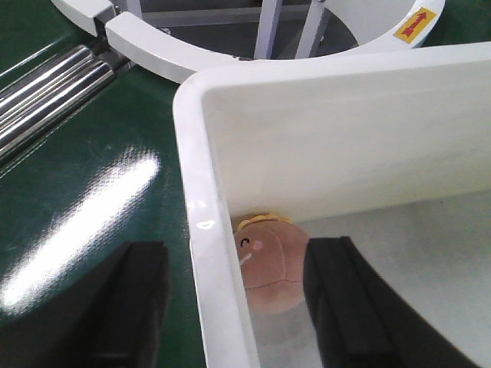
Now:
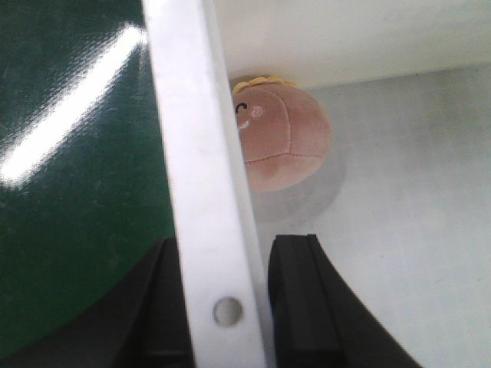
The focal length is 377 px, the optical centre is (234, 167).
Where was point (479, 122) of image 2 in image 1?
[449, 247]
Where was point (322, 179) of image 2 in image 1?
hidden
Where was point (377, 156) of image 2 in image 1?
hidden
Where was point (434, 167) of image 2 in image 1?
[415, 288]
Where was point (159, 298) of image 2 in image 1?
on the gripper
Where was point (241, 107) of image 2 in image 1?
[244, 242]
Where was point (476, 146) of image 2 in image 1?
[449, 268]
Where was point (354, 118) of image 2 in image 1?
hidden
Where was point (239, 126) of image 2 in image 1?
[242, 258]
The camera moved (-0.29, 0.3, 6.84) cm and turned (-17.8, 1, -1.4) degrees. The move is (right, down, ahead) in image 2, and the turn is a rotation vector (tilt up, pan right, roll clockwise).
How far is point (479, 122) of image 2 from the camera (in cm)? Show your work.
In image 1: (449, 247)
Lens distortion: small
Without the rotation = (449, 247) rotated by (17.8, -1, 1.4) degrees = (436, 133)
Disparity in x = 436 − 479 = -43 px
Pixels from centre = 436 − 234 = 202 px
Depth = (focal length × move right − pixels from centre × move ahead) / disparity = (377 × (-0.29) − 202 × 6.84) / (-43) = (-109.33 − 1381.68) / (-43) = -1491.01 / (-43) = 34.7 cm
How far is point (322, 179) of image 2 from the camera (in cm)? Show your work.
In image 1: hidden, so can't triangulate
Depth ≈ 31.3 cm
